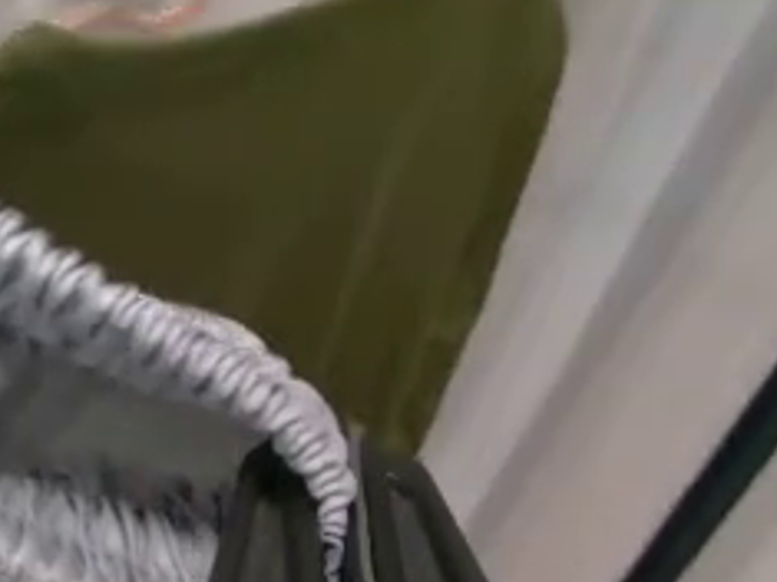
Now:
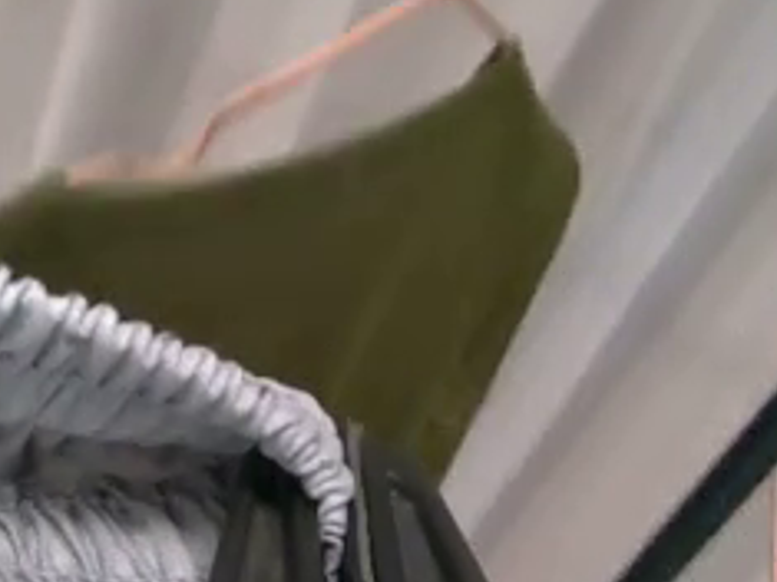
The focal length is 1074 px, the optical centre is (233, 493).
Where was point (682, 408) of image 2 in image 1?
[700, 339]
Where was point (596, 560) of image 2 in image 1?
[621, 509]
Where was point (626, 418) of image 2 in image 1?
[641, 355]
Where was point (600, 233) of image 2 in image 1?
[600, 159]
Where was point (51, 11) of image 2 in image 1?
out of view
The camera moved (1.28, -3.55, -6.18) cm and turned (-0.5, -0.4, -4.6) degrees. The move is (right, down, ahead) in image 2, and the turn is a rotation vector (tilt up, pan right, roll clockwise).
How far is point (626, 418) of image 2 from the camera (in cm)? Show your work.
Match in image 1: (641, 355)
Lens distortion: small
Without the rotation = (641, 355) rotated by (0.5, 0.4, 4.6) degrees = (660, 379)
Shift in y = 379 - 418 = -39 px
Pixels from centre = 379 - 493 = -114 px
Depth = (focal length * move down - pixels from centre * move ahead) / shift = (1074 * (-3.55) - (-114) * (-6.18)) / (-39) = (-3812.7 - 704.52) / (-39) = -4517.22 / (-39) = 115.8 cm
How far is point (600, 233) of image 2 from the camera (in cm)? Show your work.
Match in image 1: (600, 159)
Lens distortion: small
Without the rotation = (600, 159) rotated by (0.5, 0.4, 4.6) degrees = (636, 179)
Shift in y = 179 - 233 = -54 px
Pixels from centre = 179 - 493 = -314 px
Depth = (focal length * move down - pixels from centre * move ahead) / shift = (1074 * (-3.55) - (-314) * (-6.18)) / (-54) = (-3812.7 - 1940.52) / (-54) = -5753.22 / (-54) = 106.5 cm
